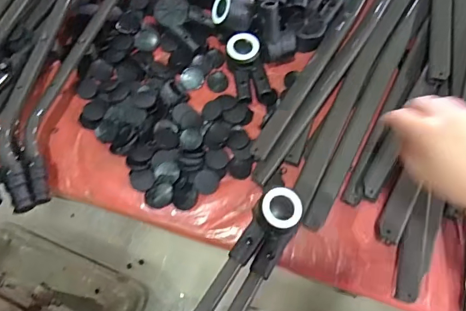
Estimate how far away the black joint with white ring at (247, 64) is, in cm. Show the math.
Edges: (243, 32), (263, 105)
Actual size ≈ 11.8 cm
Apparent size = √((263 - 243)² + (105 - 32)²) = 76 px
Focal length ≈ 400 px
Depth = focal length × actual size / apparent size = 400 × 11.8 / 76 = 62.1 cm
